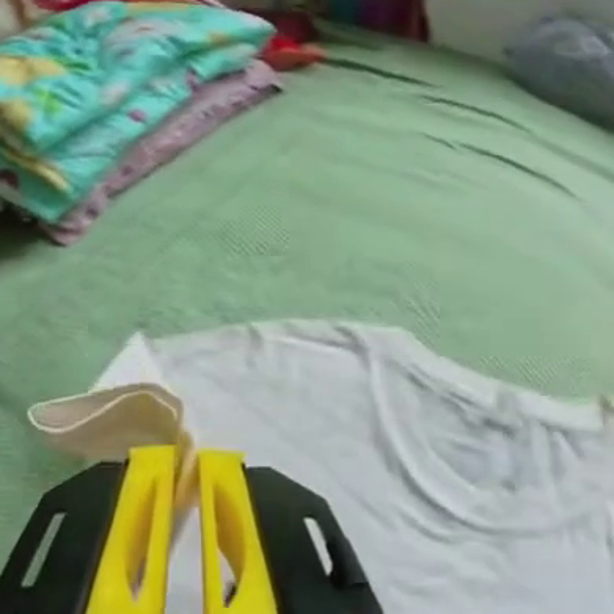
Query: Is the surface at 164,209 located more distant from the camera compared to the surface at 112,363? (Y/N)
Result: Y
Query: Let me know the depth of the textured sage-green cover at 442,220. Answer in a sentence.
Result: The range from the camera to the textured sage-green cover at 442,220 is 505 mm.
Query: Which is closer to where the photo was taken from, the surface at 252,123 or the surface at 512,343? Answer in a sentence.
Result: The surface at 252,123 and the surface at 512,343 differ in depth, and the closer of them is the surface at 512,343.
